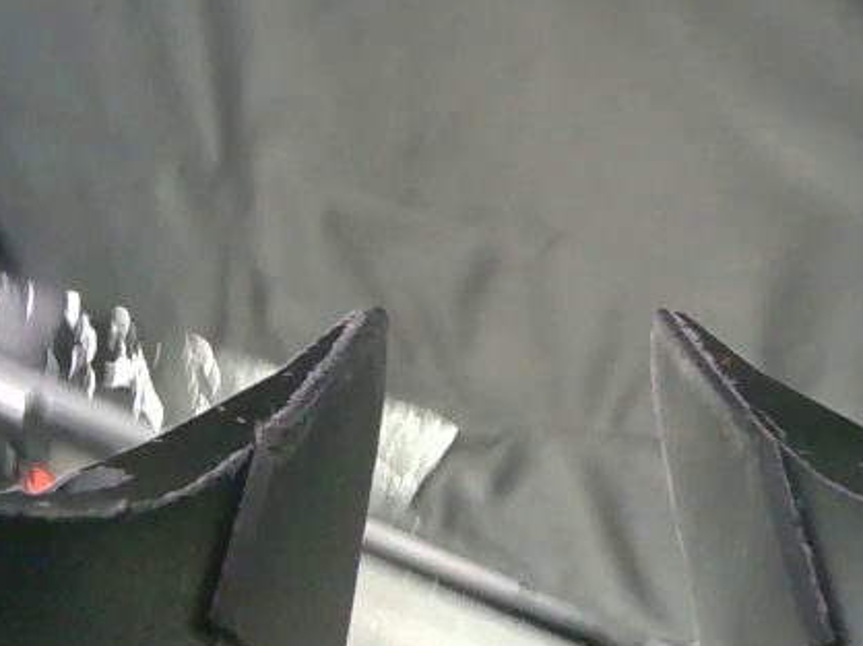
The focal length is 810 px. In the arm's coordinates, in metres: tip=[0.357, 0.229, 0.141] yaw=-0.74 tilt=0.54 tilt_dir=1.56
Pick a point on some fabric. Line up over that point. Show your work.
Fabric: at (525, 34)
Where the gripper would land: (676, 102)
Error right in the picture ~ -0.052 m
Error up in the picture ~ 0.018 m
Picture right, in the arm's axes = (cos(yaw), sin(yaw)) = (cos(-0.74), sin(-0.74)) = (0.738, -0.674)
Picture up, in the arm's axes = (-sin(yaw), cos(yaw)) = (0.674, 0.738)
Move = error right * picture right + error up * picture up = -0.052 * (0.738, -0.674) + 0.018 * (0.674, 0.738) = (-0.026, 0.048) m
Target = tip + move = (0.357, 0.229) + (-0.026, 0.048) = (0.331, 0.277) m
Distance to move = sqrt((-0.026)**2 + 0.048**2) = 0.055 m
Lined up already (within 0.02 m)? 0.055 >= 0.02, so no
